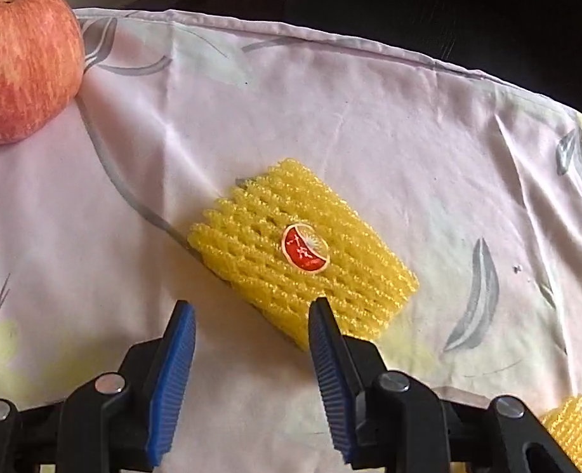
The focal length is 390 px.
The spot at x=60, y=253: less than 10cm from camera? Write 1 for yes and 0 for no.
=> 0
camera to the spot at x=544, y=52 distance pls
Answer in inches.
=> 25.8
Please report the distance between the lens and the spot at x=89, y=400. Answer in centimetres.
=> 6.9
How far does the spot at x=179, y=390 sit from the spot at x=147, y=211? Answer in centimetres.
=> 8.3
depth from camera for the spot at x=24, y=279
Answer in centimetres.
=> 12.8
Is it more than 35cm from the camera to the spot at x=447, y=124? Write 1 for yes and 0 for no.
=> 0
